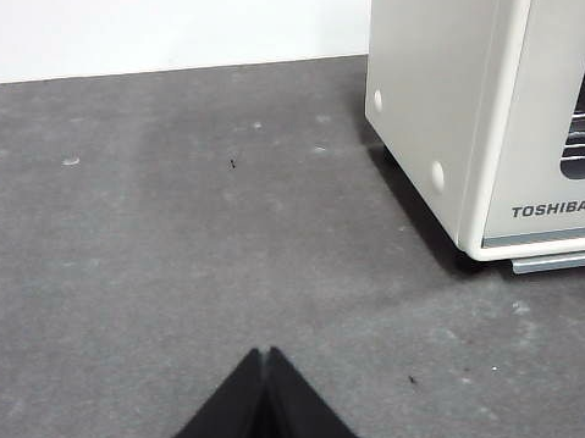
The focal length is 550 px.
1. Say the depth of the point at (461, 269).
roughly 34.2 cm
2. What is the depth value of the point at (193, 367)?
roughly 27.8 cm
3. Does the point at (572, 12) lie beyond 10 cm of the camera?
yes
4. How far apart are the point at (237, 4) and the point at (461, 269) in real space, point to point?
roughly 46.9 cm
